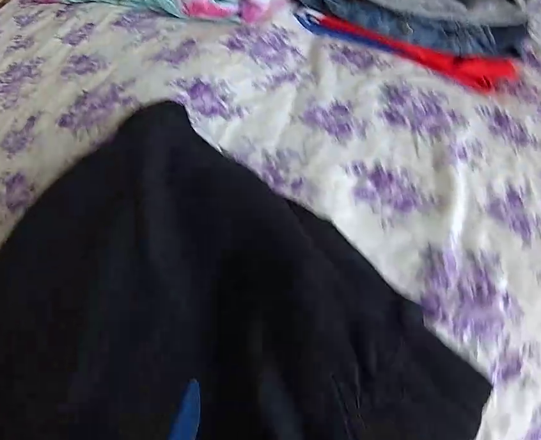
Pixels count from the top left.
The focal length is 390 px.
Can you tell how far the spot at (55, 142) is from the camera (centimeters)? It's 30.4 centimeters away.
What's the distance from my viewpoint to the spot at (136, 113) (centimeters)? 25.3 centimeters from the camera.
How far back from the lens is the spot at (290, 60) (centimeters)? Somewhere near 36.3 centimeters.
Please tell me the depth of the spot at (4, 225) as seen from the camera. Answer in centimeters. 25.9 centimeters or so.
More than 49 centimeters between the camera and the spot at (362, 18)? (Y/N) N
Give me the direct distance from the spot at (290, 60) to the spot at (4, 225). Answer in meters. Approximately 0.292 meters.
